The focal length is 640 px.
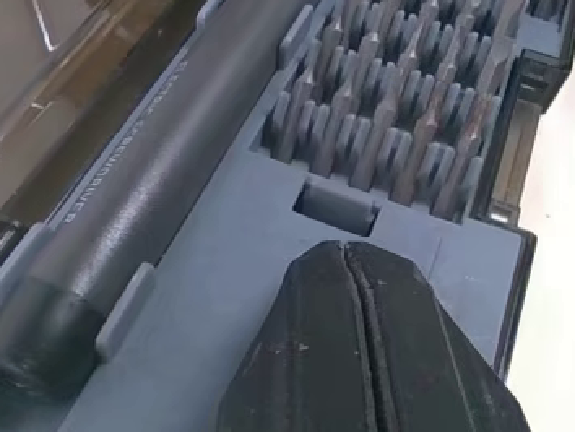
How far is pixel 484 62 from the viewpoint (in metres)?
0.138

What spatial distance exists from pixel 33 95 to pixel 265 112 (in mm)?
47

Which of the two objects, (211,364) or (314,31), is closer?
(211,364)

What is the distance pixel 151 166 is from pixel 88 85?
0.027 metres

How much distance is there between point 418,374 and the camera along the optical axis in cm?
6.3

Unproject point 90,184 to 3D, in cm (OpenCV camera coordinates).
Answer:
(-3.4, -0.5, 11.0)

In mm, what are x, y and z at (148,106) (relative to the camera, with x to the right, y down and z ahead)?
(-27, -21, 122)

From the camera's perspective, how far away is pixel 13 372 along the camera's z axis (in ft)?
0.291

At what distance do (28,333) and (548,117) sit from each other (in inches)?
4.12

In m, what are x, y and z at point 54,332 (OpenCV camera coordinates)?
(-0.033, 0.016, 0.090)

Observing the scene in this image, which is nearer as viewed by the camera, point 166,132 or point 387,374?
point 387,374

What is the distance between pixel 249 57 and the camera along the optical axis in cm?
13.0

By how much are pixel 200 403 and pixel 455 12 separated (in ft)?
0.361

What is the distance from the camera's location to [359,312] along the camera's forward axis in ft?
0.232

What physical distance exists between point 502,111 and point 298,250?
5.8 cm

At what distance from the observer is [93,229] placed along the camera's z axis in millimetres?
100

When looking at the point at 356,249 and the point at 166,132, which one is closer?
the point at 356,249

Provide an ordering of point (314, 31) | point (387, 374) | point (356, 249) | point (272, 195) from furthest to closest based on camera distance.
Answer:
point (314, 31)
point (272, 195)
point (356, 249)
point (387, 374)

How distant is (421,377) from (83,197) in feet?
0.223

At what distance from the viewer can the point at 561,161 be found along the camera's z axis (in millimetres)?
126

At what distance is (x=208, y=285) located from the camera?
10.4cm

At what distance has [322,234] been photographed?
0.111 metres

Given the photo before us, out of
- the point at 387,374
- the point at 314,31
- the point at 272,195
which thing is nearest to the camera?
the point at 387,374
